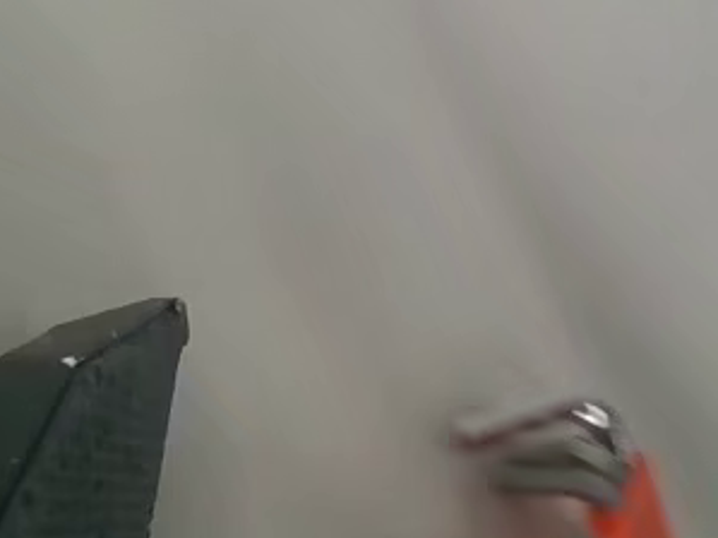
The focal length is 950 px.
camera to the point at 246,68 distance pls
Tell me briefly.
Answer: From where the picture was taken, the point at 246,68 is about 14.9 centimeters away.
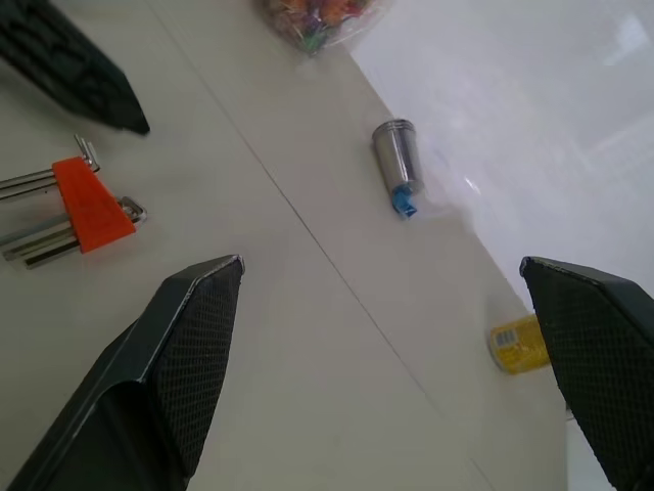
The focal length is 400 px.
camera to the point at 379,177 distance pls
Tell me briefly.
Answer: From where the picture was taken, the point at 379,177 is about 56.0 centimeters away.
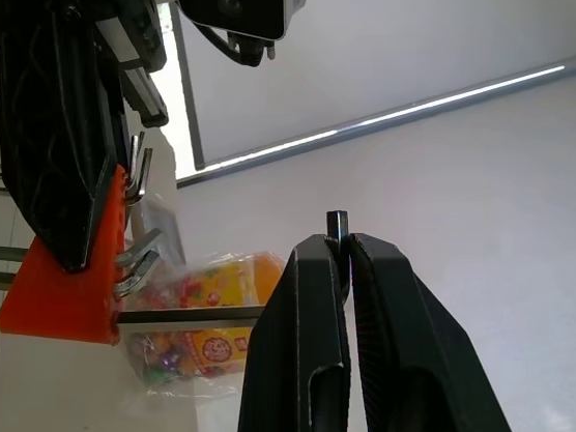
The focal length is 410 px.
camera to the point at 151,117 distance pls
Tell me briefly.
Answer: From where the picture was taken, the point at 151,117 is about 17.9 centimeters away.
